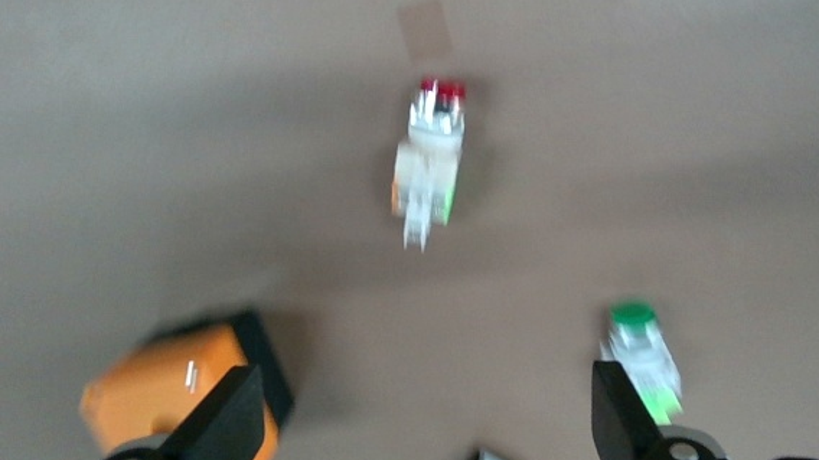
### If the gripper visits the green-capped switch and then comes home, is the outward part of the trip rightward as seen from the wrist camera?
Yes.

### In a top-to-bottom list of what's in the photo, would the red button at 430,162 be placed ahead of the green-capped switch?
Yes.

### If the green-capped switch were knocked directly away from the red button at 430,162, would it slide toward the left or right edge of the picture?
Right.

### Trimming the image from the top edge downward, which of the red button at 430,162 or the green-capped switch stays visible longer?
The green-capped switch.

